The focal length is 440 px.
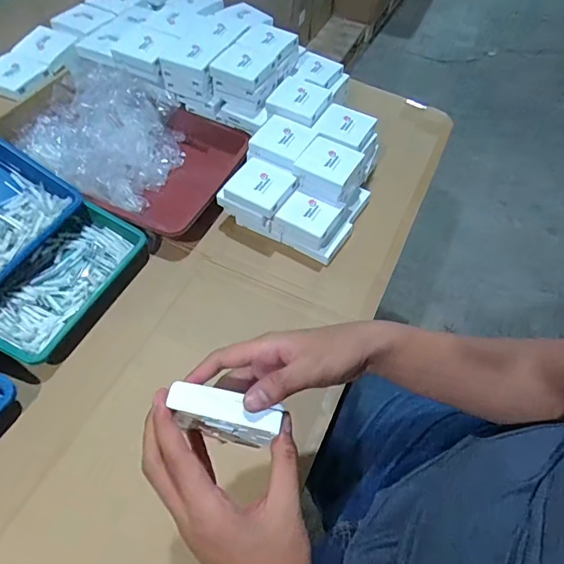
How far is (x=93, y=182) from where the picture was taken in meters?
0.669

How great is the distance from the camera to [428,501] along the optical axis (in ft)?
1.178

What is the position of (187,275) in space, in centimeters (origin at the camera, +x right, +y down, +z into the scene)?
(-14.3, -1.0, 66.5)

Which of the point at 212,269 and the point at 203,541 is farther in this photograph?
the point at 212,269

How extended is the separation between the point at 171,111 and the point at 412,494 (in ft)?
2.369

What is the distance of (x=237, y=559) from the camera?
28.5 centimetres

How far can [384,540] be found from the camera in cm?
35.5

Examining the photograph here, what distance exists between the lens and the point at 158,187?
75.3cm

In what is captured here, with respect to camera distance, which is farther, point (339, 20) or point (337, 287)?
point (339, 20)

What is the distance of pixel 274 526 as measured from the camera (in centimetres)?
30.0

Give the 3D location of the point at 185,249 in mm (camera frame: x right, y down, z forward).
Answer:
(-152, -52, 692)

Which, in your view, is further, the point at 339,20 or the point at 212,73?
the point at 339,20

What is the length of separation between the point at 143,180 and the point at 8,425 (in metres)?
0.413

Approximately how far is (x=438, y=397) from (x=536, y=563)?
16.4cm

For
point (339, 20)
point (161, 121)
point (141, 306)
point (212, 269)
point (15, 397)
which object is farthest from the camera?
point (339, 20)

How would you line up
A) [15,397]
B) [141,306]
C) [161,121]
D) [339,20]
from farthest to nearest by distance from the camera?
[339,20]
[161,121]
[141,306]
[15,397]

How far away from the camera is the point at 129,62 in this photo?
0.742 m

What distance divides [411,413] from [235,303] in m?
0.289

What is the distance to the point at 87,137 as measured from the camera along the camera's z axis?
2.296 feet

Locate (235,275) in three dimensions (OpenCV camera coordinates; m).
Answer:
(-0.071, -0.010, 0.677)

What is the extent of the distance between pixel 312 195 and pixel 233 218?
0.135m

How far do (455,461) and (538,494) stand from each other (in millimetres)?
77

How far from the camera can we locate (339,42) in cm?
238.3
